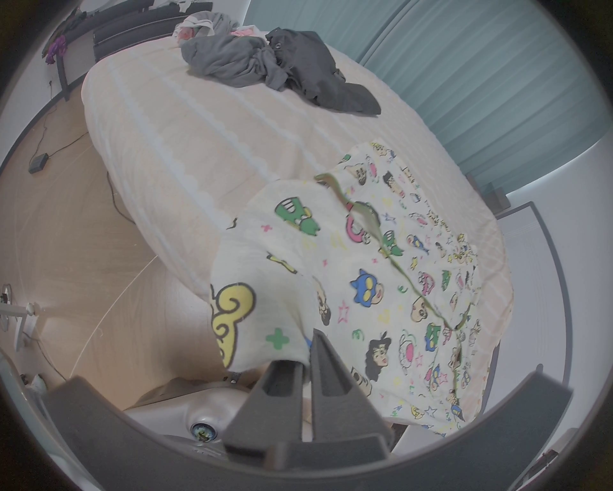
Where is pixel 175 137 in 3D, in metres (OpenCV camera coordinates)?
(-0.160, -0.133, 0.146)

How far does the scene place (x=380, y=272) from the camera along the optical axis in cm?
19.7

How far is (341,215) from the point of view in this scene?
181 mm

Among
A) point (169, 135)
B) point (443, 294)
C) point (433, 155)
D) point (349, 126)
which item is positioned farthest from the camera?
point (433, 155)

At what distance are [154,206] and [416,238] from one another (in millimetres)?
386

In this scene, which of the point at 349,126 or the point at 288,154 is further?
the point at 349,126

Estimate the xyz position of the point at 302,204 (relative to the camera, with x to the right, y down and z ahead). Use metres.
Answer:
(-0.003, -0.042, 0.164)

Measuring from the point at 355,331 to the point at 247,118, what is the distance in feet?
1.025

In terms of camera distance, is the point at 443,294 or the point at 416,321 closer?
the point at 416,321

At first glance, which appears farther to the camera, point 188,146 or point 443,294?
point 443,294

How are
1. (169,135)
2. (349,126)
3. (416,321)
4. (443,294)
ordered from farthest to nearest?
(349,126)
(443,294)
(416,321)
(169,135)

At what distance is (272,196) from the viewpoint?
0.514 ft

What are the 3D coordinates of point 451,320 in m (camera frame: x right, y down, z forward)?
(0.298, 0.151, 0.251)

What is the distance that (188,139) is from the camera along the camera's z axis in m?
0.153

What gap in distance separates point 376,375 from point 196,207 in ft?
0.894

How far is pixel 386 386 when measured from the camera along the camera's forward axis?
155 mm

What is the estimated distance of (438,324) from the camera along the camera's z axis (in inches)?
9.19

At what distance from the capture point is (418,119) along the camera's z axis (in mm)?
751

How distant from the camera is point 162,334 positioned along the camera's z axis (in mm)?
379

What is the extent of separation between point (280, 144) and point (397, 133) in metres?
0.460

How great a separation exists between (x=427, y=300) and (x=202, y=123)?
16.98 inches

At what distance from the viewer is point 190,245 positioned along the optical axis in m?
0.146

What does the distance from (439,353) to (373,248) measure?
0.249m
